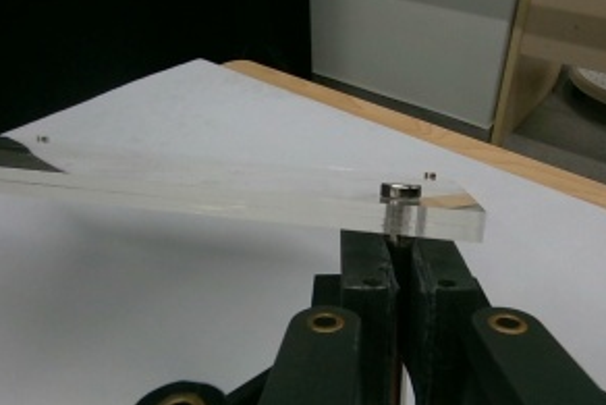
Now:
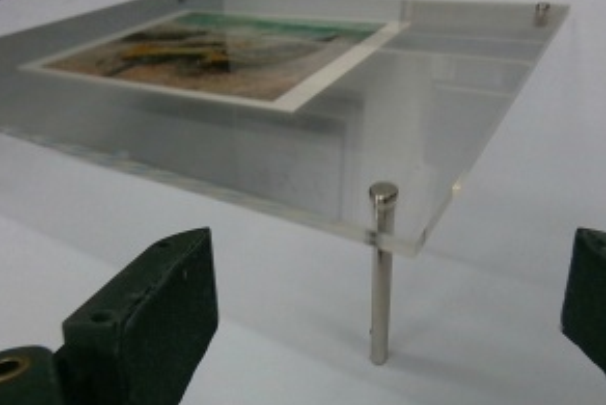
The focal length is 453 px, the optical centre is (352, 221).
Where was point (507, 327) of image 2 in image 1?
out of view
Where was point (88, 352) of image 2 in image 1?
on the gripper
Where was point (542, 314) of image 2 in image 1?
out of view
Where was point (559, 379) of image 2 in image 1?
out of view
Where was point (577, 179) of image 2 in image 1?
out of view
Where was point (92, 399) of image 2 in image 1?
on the gripper
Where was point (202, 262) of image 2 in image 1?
on the gripper
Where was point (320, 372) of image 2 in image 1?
out of view
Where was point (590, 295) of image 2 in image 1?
on the gripper
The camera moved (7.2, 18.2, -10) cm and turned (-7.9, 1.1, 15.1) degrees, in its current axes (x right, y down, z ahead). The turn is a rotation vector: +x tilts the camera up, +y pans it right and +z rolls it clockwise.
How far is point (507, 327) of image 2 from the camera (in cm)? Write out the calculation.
Same point in image 1: out of view, so can't triangulate
Depth by eye ≈ 15.6 cm
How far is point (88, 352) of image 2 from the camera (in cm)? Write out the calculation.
Same point in image 1: it moves with the camera, so can't triangulate
Depth by eye ≈ 6.2 cm
